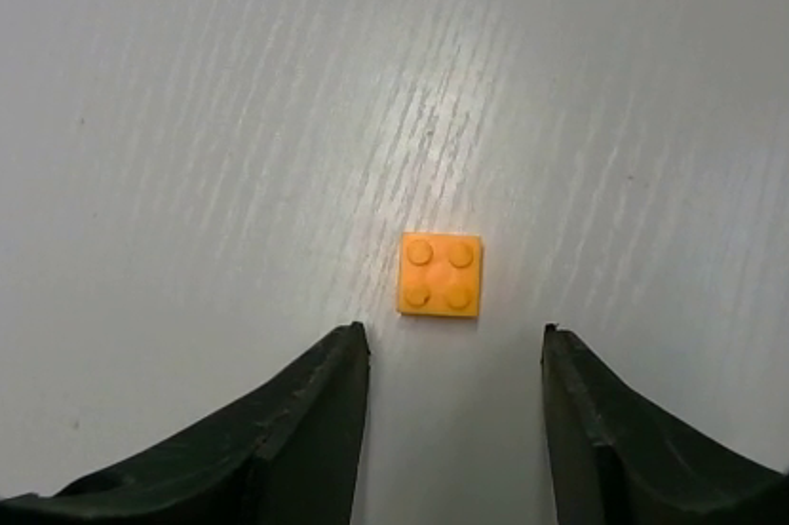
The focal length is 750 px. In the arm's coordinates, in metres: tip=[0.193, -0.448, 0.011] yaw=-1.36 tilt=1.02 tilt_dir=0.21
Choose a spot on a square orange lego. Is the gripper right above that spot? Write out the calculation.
Square orange lego: at (438, 265)
Spot straight below the gripper: (453, 348)
Gap right in the picture ≈ -0.003 m
Gap up in the picture ≈ 0.017 m
Picture right, in the arm's axes = (cos(yaw), sin(yaw)) = (cos(-1.36), sin(-1.36)) = (0.209, -0.978)
Picture up, in the arm's axes = (-sin(yaw), cos(yaw)) = (0.978, 0.209)
Move = gap right × picture right + gap up × picture up = -0.003 × (0.209, -0.978) + 0.017 × (0.978, 0.209) = (0.016, 0.006) m
Goal = tip + move = (0.193, -0.448) + (0.016, 0.006) = (0.209, -0.442) m
Distance to move = √(0.016² + 0.006²) = 0.017 m
Lined up (within 0.02 m)? 0.017 < 0.02, so yes
